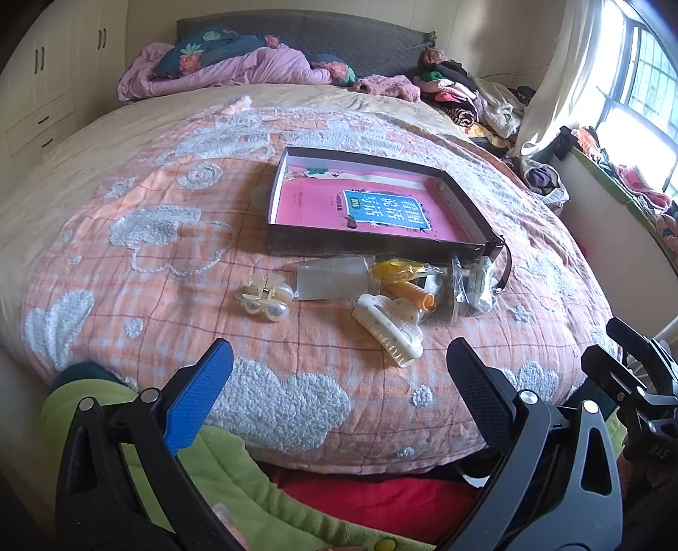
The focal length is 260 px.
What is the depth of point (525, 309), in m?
0.283
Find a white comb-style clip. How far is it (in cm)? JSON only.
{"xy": [392, 322], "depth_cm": 22.7}
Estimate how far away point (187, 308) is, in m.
0.220
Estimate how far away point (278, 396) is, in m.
0.194
